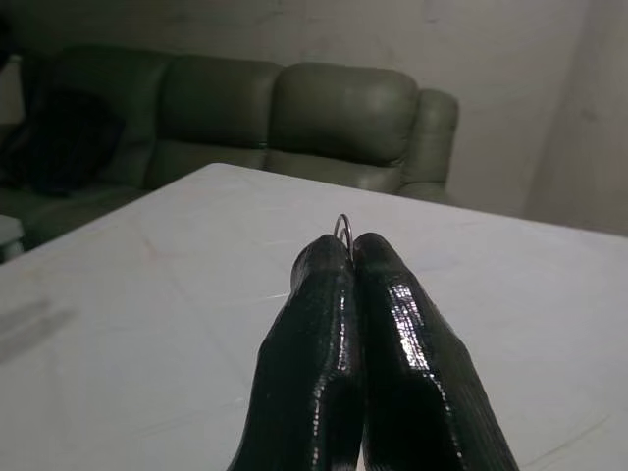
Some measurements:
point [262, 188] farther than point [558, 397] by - 0.51 m
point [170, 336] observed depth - 0.31 m
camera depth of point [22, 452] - 0.21 m
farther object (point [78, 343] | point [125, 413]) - point [78, 343]
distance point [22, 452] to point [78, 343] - 0.09 m
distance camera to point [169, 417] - 0.24 m
